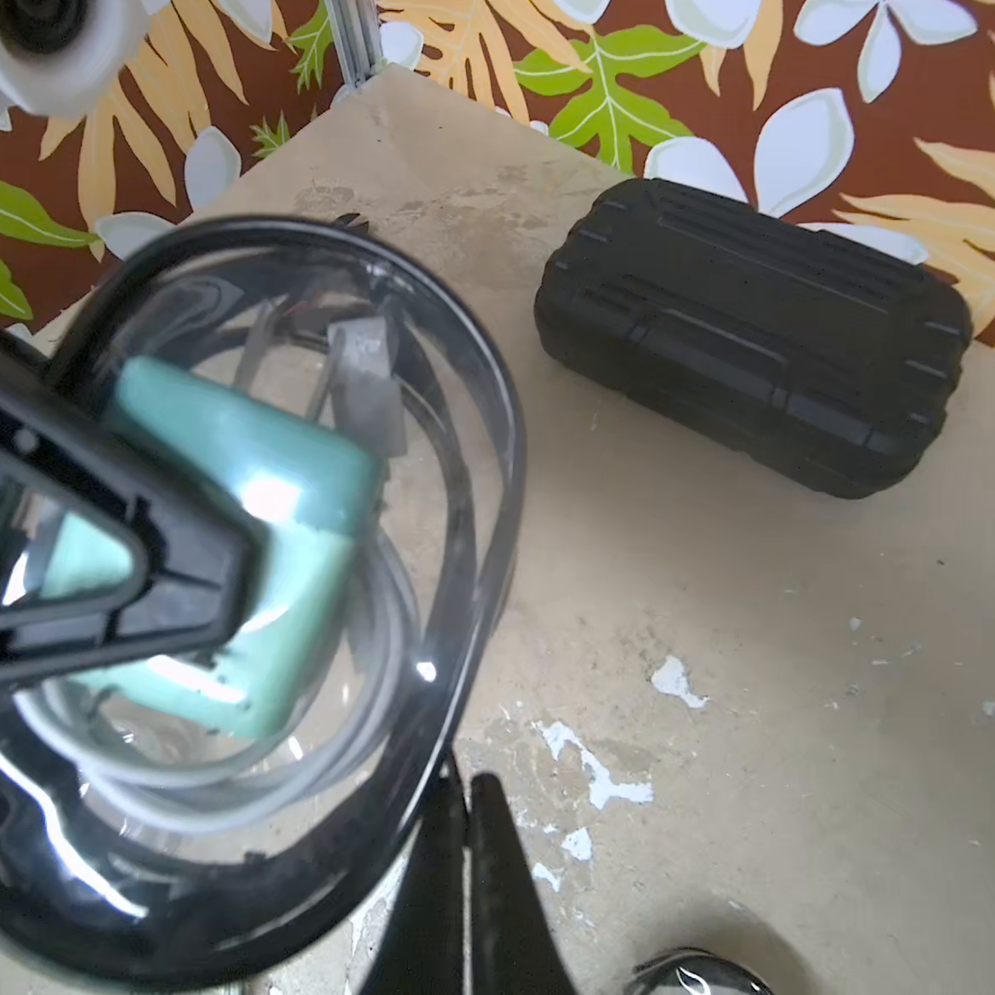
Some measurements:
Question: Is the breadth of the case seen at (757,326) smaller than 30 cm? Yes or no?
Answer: Yes

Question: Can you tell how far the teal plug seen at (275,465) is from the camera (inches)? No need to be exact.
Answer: About 3 in

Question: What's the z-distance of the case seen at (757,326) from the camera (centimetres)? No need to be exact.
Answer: About 35 cm

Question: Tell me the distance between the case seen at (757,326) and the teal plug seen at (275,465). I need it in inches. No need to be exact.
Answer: About 14 in

